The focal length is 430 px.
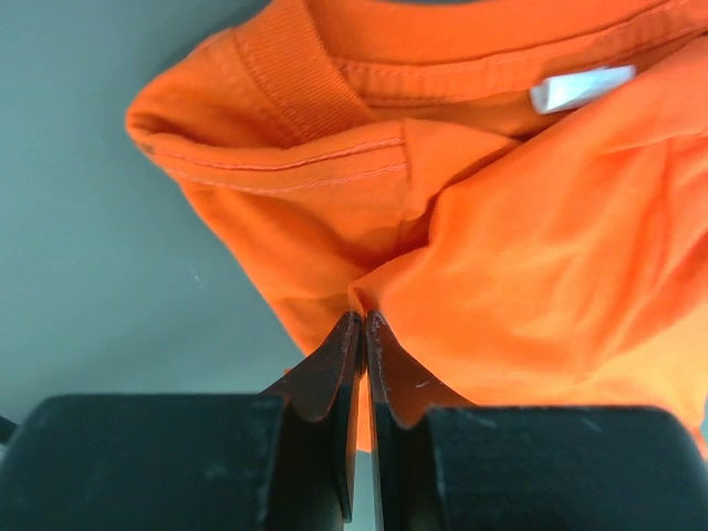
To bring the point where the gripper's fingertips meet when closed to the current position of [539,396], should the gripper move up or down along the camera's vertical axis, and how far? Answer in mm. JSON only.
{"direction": "down", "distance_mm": 44}

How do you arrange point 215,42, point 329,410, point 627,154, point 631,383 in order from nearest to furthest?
1. point 329,410
2. point 215,42
3. point 627,154
4. point 631,383

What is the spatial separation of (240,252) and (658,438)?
127 millimetres

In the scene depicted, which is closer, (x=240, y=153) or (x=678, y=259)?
(x=240, y=153)

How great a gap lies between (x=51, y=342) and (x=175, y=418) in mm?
159

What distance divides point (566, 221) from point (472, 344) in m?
0.06

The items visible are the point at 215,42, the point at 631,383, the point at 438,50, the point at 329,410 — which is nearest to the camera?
the point at 329,410

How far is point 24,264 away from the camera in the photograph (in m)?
0.14

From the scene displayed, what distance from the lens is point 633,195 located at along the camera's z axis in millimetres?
160

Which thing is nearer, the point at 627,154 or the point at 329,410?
the point at 329,410

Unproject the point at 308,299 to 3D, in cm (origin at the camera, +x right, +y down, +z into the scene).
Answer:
(-1.9, 1.2, 15.7)

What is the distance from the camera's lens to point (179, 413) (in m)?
0.03

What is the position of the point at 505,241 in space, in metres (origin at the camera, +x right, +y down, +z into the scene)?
(0.052, -0.009, 0.154)

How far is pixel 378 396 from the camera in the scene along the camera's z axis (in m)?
0.08

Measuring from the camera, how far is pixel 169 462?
0.102 ft

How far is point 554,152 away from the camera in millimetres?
137

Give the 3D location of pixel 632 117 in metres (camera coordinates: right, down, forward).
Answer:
(0.085, -0.046, 0.133)

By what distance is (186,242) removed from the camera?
0.479 feet

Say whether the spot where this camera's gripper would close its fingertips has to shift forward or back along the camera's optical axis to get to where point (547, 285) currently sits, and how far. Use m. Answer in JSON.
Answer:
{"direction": "forward", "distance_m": 0.025}

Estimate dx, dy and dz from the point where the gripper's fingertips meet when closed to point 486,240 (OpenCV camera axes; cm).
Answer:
(4.3, -2.8, 0.2)

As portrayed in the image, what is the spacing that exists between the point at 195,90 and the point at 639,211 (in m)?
0.16

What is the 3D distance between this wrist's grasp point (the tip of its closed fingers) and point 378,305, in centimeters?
0.9

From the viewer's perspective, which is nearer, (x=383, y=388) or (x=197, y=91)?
(x=383, y=388)

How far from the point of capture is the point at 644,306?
0.19 m

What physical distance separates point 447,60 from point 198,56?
7.0 cm

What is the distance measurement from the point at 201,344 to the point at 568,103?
0.516ft

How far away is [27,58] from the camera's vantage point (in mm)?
108
